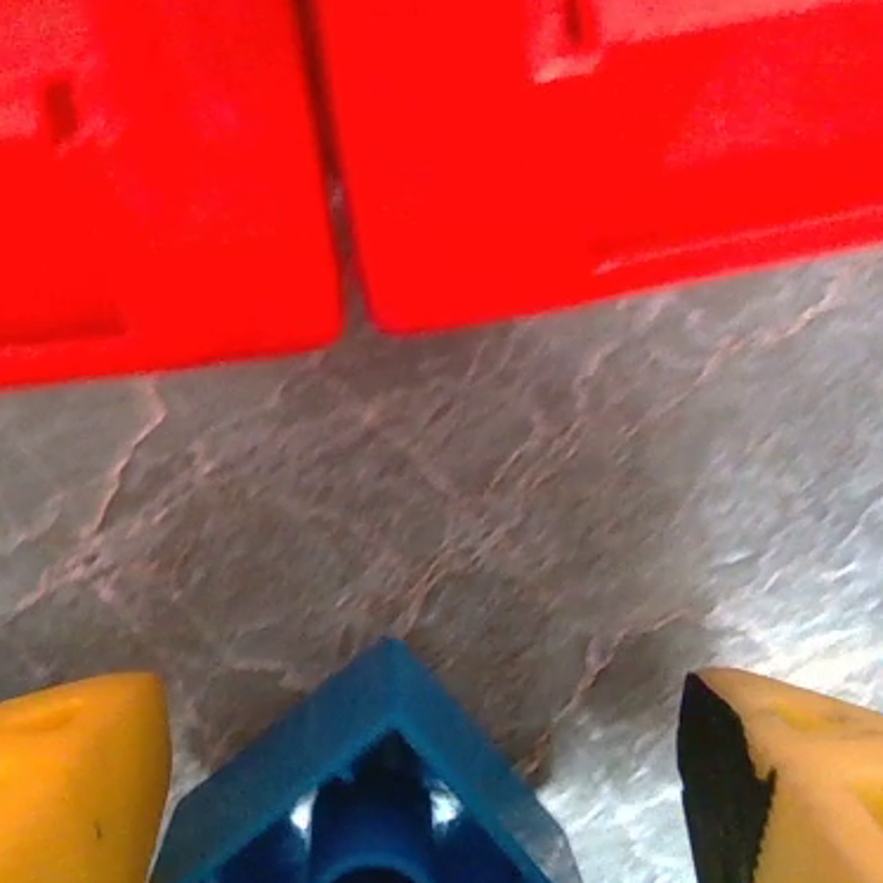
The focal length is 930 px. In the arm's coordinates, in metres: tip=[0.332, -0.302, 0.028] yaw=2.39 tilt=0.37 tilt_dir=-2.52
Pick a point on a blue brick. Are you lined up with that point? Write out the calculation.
Blue brick: pixel (362, 836)
Where the gripper would land: (408, 721)
Error right in the picture ~ -0.005 m
Error up in the picture ~ -0.006 m
Picture right, in the arm's axes = (cos(yaw), sin(yaw)) = (cos(2.39), sin(2.39)) = (-0.731, 0.683)
Picture up, in the arm's axes = (-sin(yaw), cos(yaw)) = (-0.683, -0.731)
Move = error right * picture right + error up * picture up = -0.005 * (-0.731, 0.683) + (-0.006) * (-0.683, -0.731) = (0.008, 0.001) m
Goal = tip + move = (0.332, -0.302) + (0.008, 0.001) = (0.340, -0.301) m
Distance to move = sqrt(0.008**2 + 0.001**2) = 0.008 m
Lined up (within 0.02 m)? 0.008 < 0.02, so yes
